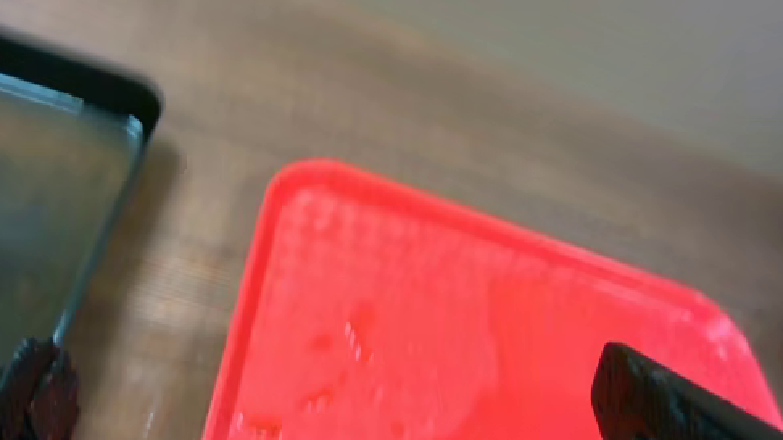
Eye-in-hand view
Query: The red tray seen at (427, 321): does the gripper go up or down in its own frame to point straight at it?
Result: It's down.
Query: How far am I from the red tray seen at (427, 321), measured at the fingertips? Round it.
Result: It measures 25 centimetres.
